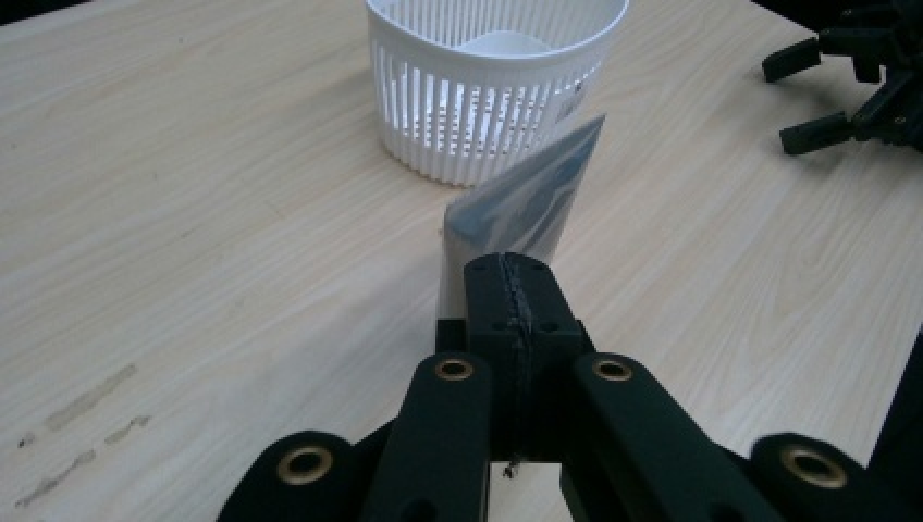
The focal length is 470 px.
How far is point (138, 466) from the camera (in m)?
0.202
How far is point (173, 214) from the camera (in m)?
0.275
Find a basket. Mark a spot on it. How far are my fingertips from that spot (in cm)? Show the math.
Where the fingertips would meet: pixel (501, 292), depth ≈ 11.4 cm
Basket: pixel (490, 98), depth ≈ 24.5 cm
Ahead = object depth − fingertip depth = 24.5 − 11.4 = 13.1 cm
Right of the fingertips ≈ 0.6 cm
Down from the fingertips ≈ -9.2 cm
Total distance = √(ahead² + right² + down²) = √(13.1² + 0.6² + (-9.2)²) = 16.0 cm
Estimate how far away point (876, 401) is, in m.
0.259
